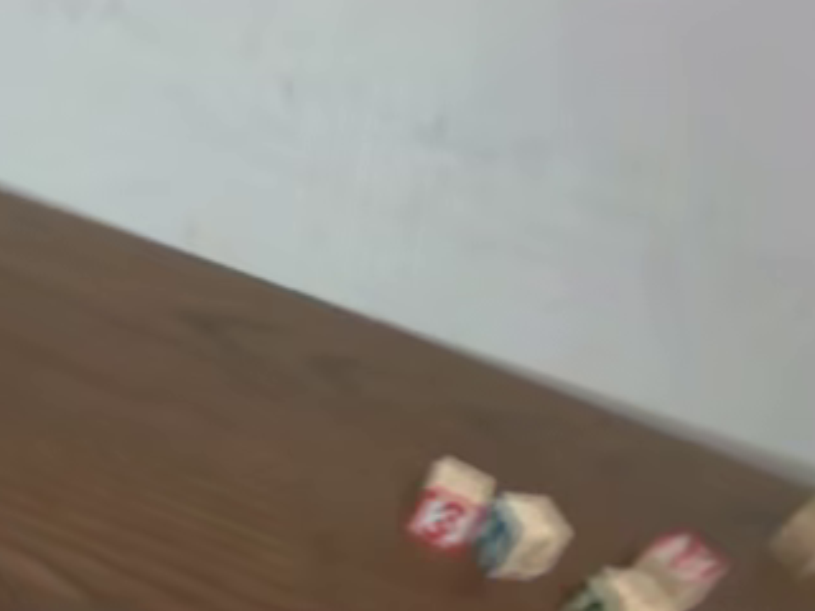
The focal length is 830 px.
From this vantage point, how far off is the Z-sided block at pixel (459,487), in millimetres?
410
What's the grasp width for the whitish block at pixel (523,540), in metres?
0.044
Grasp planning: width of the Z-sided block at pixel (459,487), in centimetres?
3.1
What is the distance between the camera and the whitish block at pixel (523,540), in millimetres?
399
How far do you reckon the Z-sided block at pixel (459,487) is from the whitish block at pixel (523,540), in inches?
1.6
